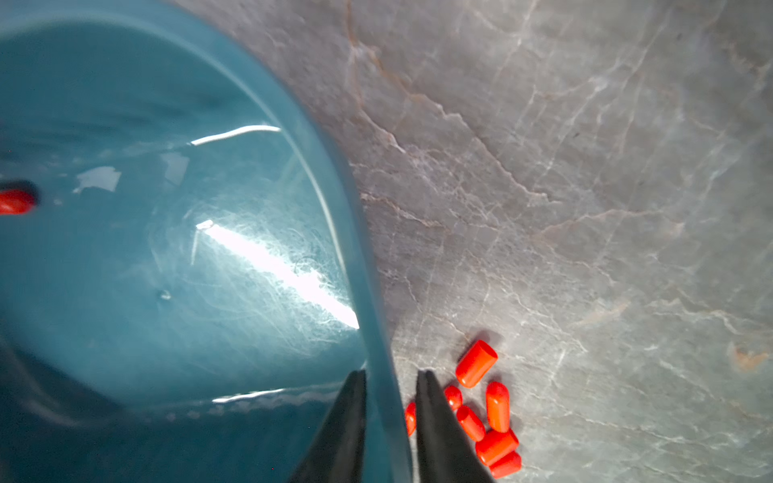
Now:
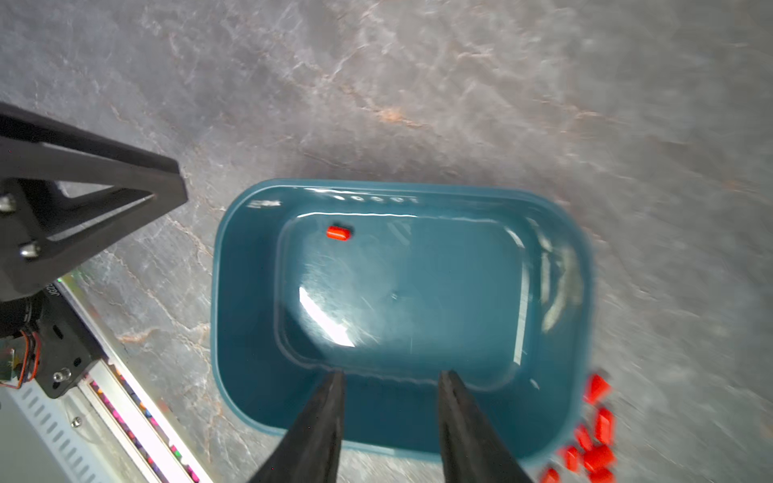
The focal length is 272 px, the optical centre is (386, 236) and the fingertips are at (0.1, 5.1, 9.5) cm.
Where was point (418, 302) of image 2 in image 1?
[199, 296]
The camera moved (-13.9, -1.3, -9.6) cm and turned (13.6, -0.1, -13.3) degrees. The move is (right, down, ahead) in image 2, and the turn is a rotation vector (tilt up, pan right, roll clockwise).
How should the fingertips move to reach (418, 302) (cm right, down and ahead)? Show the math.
Same point in image 1: (199, 296)
Lens distortion: small
Corrected for the turn = (199, 296) rotated by (-13.6, 0.1, 13.3) degrees = (171, 318)
Disparity in x = 171 - 418 = -247 px
Pixels from centre = 171 - 386 = -215 px
Depth = (focal length * move right - pixels from centre * move ahead) / disparity = (272 * (-13.9) - (-215) * (-9.6)) / (-247) = (-3780.8 - 2064) / (-247) = -5844.8 / (-247) = 23.7 cm
Right of the camera ~ 2.7 cm
Down from the camera ~ 5.3 cm
Offset = (right, down, depth) - fingertips = (2.7, 5.3, 23.7) - (0.1, 5.1, 9.5) = (2.6, 0.2, 14.2) cm
Is that point where the fingertips would close? no
